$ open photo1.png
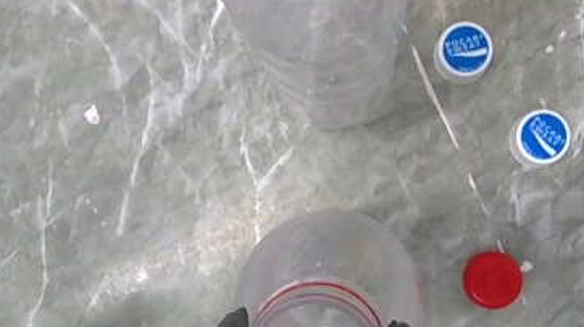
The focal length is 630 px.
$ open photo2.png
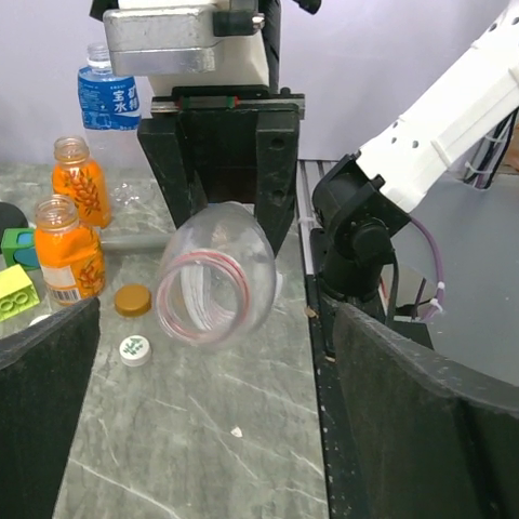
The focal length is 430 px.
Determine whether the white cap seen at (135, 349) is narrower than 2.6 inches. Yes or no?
Yes
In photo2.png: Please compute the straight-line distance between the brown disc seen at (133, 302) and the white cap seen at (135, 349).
2.5 inches
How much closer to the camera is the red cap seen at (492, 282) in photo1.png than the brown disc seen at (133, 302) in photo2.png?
4.5 inches
